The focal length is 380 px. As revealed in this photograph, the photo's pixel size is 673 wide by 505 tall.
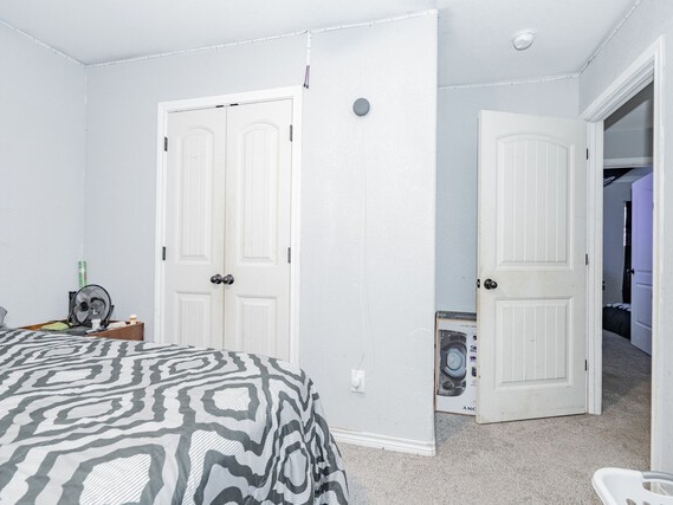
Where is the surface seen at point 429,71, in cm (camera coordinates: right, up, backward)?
(53, 102, -213)

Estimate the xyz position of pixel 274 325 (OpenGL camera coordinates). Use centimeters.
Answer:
(-40, -48, -248)

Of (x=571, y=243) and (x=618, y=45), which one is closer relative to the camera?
(x=618, y=45)

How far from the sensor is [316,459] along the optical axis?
4.48 ft

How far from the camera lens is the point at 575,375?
266 cm

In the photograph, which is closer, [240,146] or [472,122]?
[240,146]

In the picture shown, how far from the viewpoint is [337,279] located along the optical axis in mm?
2325

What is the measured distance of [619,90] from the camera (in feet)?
7.19

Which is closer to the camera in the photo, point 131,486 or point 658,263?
point 131,486

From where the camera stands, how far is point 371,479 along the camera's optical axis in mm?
1876

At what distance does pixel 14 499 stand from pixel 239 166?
216 cm

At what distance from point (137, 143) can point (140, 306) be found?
1183 millimetres

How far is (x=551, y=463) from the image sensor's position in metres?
2.03

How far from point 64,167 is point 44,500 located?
2.81 meters

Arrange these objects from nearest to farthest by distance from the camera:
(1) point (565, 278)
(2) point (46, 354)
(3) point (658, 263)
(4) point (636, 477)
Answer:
(4) point (636, 477), (2) point (46, 354), (3) point (658, 263), (1) point (565, 278)

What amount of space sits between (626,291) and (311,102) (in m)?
6.59

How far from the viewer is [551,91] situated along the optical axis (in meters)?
2.89

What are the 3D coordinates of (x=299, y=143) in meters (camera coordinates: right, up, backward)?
(-0.23, 0.68, -2.40)

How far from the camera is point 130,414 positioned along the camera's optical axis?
3.09 ft

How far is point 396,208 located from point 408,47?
3.03 feet

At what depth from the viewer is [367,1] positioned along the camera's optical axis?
209 centimetres

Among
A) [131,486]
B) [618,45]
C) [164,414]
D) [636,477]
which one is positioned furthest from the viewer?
[618,45]

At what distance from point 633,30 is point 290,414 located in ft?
8.47
